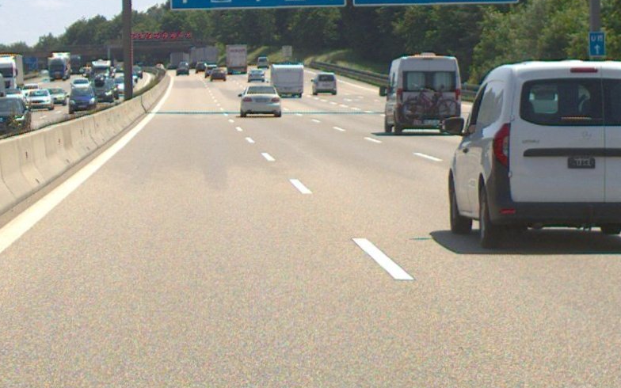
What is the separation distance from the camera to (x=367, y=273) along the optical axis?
22490mm

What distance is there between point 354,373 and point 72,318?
12.6 ft

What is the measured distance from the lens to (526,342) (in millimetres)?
16476

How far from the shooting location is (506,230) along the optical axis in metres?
27.4

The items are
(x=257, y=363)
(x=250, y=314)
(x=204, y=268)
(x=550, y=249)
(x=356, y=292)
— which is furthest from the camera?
(x=550, y=249)

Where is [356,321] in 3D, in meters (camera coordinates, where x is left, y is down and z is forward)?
(-0.30, 0.84, 18.08)

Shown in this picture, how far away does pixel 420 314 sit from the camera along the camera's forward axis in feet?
60.8

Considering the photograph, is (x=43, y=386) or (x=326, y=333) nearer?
(x=43, y=386)

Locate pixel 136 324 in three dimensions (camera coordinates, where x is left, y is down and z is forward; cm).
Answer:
(113, 84, 1759)

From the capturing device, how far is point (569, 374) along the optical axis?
14.7m

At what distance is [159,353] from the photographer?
1569 centimetres

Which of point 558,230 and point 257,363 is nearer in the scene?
point 257,363

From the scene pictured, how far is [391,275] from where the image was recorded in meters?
22.1

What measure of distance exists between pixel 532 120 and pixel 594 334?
799 cm

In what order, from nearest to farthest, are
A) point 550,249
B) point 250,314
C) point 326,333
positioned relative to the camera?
point 326,333
point 250,314
point 550,249

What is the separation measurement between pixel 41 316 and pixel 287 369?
12.2ft

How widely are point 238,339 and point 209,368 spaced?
1782 mm

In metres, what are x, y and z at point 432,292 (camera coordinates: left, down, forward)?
(-0.90, 0.73, 20.23)

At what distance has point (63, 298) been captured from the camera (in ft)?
64.6

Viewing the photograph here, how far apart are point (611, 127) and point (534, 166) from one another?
30.5 inches

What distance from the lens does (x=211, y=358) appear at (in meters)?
15.5

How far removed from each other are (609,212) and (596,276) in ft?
6.65

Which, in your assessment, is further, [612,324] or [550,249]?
[550,249]
